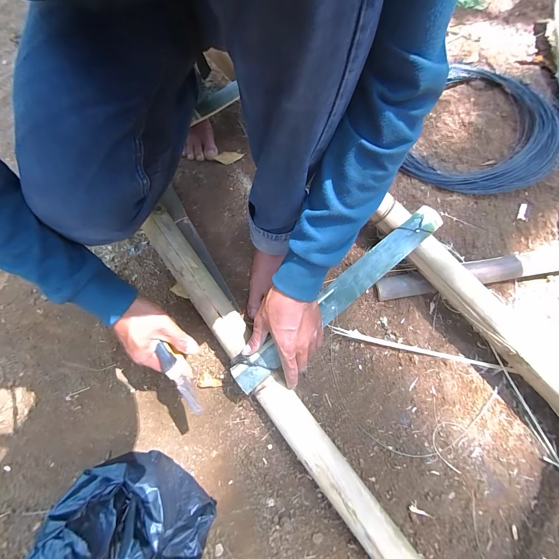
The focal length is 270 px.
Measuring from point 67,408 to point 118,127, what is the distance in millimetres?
414

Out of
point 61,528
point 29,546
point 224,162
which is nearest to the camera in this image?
point 61,528

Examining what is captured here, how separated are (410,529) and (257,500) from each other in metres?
0.218

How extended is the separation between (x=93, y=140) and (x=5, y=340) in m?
0.414

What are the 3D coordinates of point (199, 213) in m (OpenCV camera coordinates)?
(-0.163, -0.135, 0.557)

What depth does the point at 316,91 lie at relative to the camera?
20.8cm

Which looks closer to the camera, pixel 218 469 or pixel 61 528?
pixel 61 528

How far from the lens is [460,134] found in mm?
576

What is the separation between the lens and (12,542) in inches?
14.34

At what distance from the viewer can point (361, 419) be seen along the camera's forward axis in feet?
1.417

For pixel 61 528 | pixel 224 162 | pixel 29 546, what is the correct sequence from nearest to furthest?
pixel 61 528, pixel 29 546, pixel 224 162

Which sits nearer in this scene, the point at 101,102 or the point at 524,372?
the point at 101,102

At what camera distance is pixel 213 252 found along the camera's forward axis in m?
0.525

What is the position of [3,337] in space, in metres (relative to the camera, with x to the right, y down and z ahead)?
(-0.474, 0.099, 0.466)

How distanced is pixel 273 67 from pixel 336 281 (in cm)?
28.9

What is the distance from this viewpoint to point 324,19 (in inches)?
6.53

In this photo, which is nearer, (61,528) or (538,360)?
(61,528)

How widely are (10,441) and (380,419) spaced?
0.562 metres

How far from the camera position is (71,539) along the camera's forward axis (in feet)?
0.907

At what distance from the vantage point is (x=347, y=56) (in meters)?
0.197

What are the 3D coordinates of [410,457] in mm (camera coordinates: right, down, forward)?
(199, 269, 412)

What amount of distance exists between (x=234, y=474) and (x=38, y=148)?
1.537 ft

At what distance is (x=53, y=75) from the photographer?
0.274 meters
